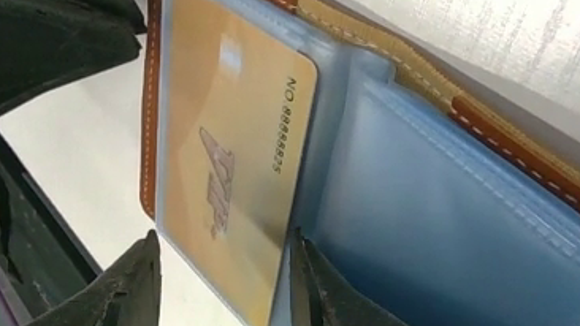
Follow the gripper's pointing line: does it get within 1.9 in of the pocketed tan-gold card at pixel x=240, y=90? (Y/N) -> Y
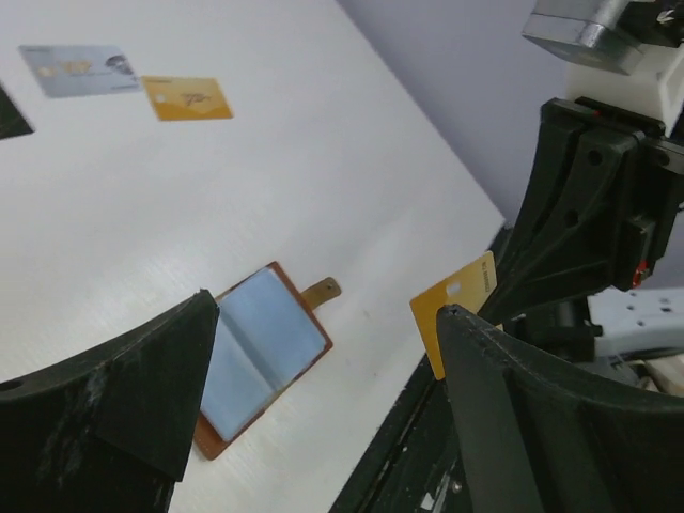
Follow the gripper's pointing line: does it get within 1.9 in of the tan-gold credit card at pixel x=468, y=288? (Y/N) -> N
